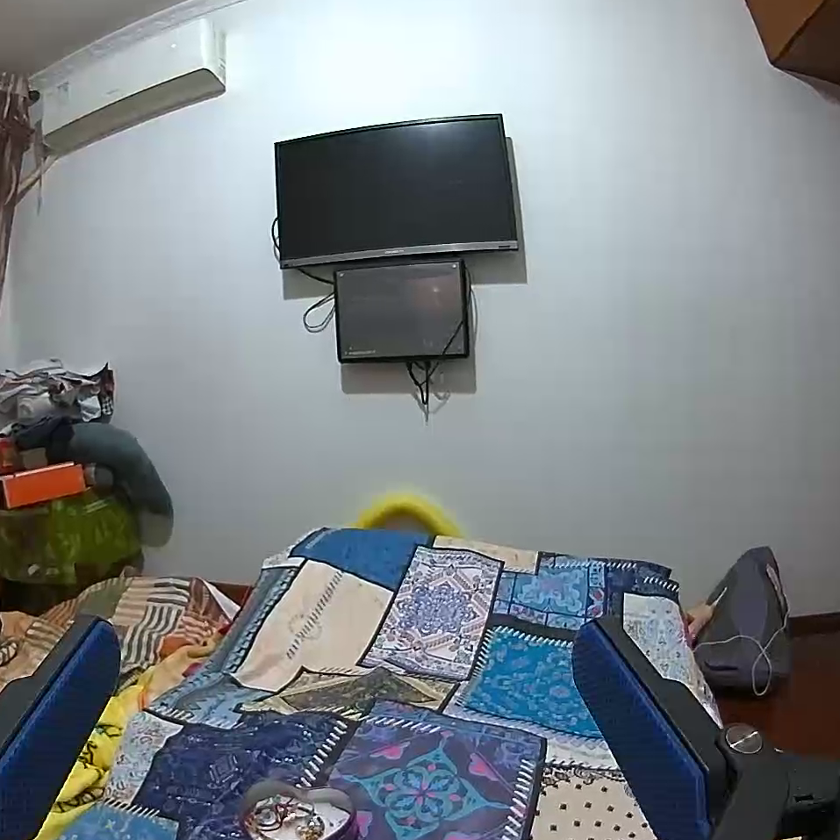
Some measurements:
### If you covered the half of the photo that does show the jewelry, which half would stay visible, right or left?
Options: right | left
right

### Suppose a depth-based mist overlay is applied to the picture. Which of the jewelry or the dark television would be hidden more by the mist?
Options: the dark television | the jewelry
the dark television

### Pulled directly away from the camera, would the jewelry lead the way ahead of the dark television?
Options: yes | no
no

